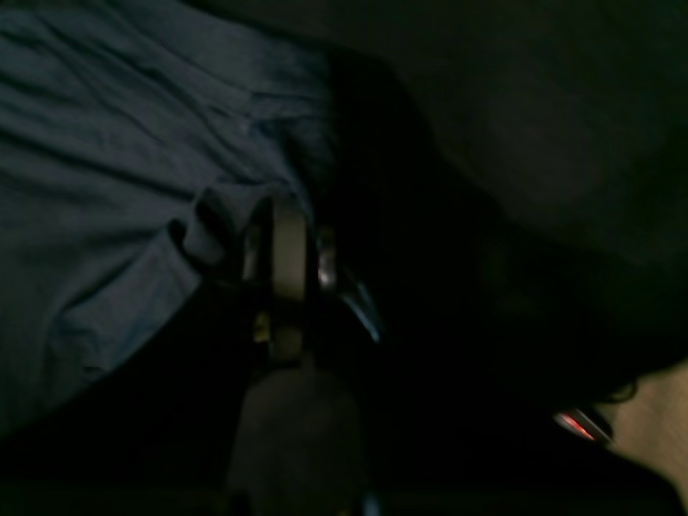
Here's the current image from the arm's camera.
Is the camera more than 7 cm away from the spot at pixel x=523, y=192? -> Yes.
Tell me the distance from the viewpoint to the spot at pixel x=615, y=122. Use a full sentence. -> The camera is separated from the spot at pixel x=615, y=122 by 10.9 cm.
What is the depth value of the spot at pixel x=559, y=121? Use a full sentence. -> Looking through the camera, the spot at pixel x=559, y=121 is about 11.2 cm away.
Kindly provide the distance between the spot at pixel x=676, y=328 and the spot at pixel x=568, y=186. Use a full sentence. -> The direct distance between the spot at pixel x=676, y=328 and the spot at pixel x=568, y=186 works out to 5.0 cm.
Work out how far the spot at pixel x=491, y=55 is from the camera's viewpoint. Use a full sentence. -> From where the picture was taken, the spot at pixel x=491, y=55 is about 11.4 cm away.
Ranking the spot at pixel x=568, y=186 and the spot at pixel x=287, y=234 by distance from the camera, which comes out farther? Use a full sentence. -> Of the spot at pixel x=568, y=186 and the spot at pixel x=287, y=234, the more remote from the camera is the spot at pixel x=568, y=186.
How far off is the spot at pixel x=676, y=328 from whoever took this picture? Use a full sentence. -> The distance between the lens and the spot at pixel x=676, y=328 is 11.9 cm.
In the actual world, the spot at pixel x=559, y=121 is how far from the spot at pixel x=287, y=234? Use a full sentence. -> Measured point to point, the spot at pixel x=559, y=121 and the spot at pixel x=287, y=234 are 8.0 cm apart.
